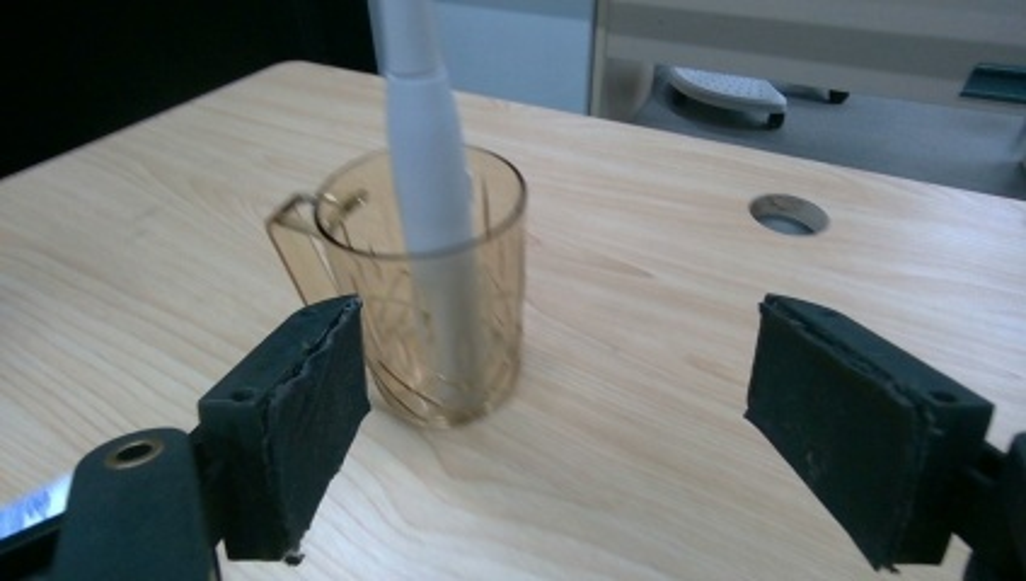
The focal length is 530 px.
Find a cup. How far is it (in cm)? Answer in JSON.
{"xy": [318, 221], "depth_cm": 18.4}
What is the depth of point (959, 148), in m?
1.530
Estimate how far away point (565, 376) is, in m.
0.255
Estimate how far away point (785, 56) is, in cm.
116.9
